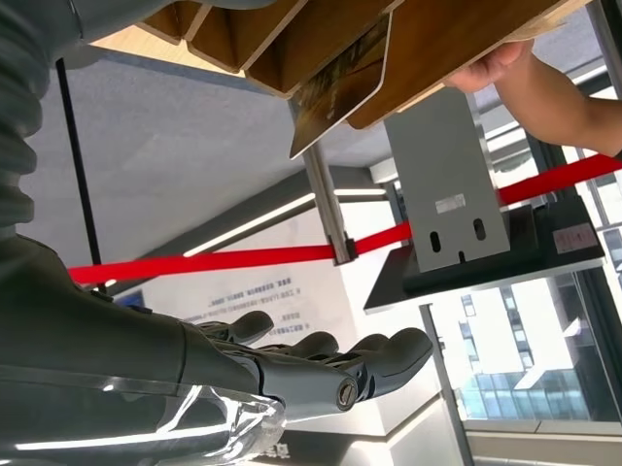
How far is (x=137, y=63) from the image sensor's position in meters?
1.592

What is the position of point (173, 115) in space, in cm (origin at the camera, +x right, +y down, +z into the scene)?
(-63.5, -54.7, 200.2)

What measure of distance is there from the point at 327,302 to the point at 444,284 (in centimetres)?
233.9

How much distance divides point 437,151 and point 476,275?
291 mm

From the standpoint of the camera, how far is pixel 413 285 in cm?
97.2

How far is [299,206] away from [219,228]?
0.946 metres

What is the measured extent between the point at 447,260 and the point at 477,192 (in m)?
0.159

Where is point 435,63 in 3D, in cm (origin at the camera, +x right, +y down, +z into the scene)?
(4.9, -6.7, 17.0)

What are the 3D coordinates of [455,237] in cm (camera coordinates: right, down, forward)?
(31.4, 1.0, 93.5)

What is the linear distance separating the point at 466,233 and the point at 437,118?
27.3 centimetres

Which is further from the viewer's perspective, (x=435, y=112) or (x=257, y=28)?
(x=435, y=112)

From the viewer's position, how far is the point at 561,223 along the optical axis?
920mm

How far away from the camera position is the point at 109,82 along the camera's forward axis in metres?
1.655

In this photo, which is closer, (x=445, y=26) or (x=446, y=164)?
(x=445, y=26)

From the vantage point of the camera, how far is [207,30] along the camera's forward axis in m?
0.178

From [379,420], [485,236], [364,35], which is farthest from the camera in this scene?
[379,420]

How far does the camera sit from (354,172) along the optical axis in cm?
357.3

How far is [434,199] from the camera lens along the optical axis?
973mm

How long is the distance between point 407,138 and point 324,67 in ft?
2.916

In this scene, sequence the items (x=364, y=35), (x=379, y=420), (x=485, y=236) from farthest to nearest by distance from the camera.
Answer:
(x=379, y=420)
(x=485, y=236)
(x=364, y=35)

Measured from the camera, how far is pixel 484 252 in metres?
0.892

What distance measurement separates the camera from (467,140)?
3.084 ft

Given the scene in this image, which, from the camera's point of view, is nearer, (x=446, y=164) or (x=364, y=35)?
(x=364, y=35)
